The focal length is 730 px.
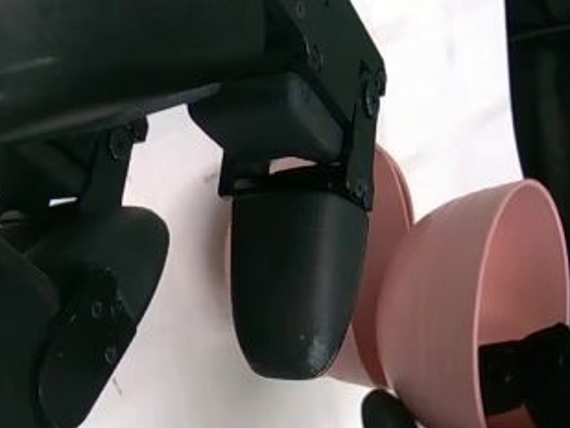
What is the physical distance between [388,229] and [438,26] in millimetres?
189

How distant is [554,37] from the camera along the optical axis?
0.899 metres

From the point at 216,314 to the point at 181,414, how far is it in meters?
0.054

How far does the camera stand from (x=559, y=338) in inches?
11.14

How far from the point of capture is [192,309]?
0.370 meters

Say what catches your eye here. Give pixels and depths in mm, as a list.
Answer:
- pink bowls [462, 316]: 271 mm

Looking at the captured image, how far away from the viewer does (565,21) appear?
89.0cm

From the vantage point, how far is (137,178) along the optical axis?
33.3 centimetres

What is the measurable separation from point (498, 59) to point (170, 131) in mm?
331

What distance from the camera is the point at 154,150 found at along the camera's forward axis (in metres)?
0.339

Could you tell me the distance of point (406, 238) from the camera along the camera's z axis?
319 millimetres

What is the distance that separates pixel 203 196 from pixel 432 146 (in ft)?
0.703

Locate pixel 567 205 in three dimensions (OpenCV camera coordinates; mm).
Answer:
(374, -10, 973)

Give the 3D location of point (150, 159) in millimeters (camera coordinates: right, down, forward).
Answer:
(-62, -25, 337)

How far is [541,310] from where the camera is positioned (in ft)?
1.174
